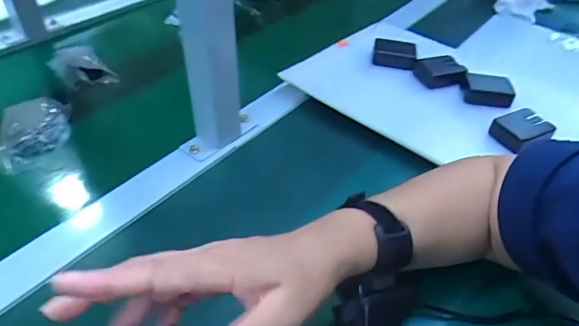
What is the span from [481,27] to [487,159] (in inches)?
17.14

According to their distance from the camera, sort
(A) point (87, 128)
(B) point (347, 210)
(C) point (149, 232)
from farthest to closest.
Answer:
(A) point (87, 128) > (C) point (149, 232) > (B) point (347, 210)

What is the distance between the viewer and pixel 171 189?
0.465m

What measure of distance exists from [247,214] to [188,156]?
101 millimetres

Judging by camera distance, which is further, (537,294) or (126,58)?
(126,58)

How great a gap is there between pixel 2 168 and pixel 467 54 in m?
0.672

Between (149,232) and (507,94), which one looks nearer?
(149,232)

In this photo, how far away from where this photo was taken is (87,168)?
76.5 cm

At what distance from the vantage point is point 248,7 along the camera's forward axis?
90.4cm

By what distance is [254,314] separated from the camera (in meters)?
0.227

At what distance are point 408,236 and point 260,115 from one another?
0.301 metres

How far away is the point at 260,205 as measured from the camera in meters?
0.548

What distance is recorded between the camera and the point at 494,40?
731 mm

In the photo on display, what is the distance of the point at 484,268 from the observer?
0.397 m

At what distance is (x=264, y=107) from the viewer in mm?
569

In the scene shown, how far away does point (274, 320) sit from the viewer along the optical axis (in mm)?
227

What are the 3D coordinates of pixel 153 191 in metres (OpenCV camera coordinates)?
(-0.146, 0.030, 0.467)

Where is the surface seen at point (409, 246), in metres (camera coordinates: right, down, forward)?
(0.087, 0.061, 0.316)

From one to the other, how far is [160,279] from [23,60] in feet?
1.937

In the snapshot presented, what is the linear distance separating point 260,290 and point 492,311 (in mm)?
244

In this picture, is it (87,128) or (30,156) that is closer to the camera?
(30,156)

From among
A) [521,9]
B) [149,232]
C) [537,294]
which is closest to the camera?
[537,294]

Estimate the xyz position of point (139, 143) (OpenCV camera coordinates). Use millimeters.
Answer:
(-257, -33, 745)
